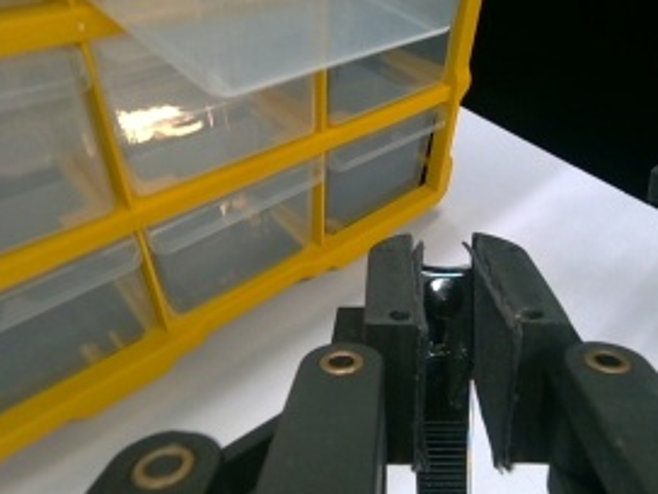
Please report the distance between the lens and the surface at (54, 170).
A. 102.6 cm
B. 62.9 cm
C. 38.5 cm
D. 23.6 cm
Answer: D. 23.6 cm
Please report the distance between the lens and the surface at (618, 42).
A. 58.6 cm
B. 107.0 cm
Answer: B. 107.0 cm
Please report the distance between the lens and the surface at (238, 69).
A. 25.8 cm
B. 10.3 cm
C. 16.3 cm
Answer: C. 16.3 cm
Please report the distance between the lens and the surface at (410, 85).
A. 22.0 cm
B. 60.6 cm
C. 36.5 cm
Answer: C. 36.5 cm
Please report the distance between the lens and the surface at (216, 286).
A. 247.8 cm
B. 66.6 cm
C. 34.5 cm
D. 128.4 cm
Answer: C. 34.5 cm
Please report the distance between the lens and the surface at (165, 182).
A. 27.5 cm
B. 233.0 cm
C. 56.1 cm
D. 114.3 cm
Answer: A. 27.5 cm
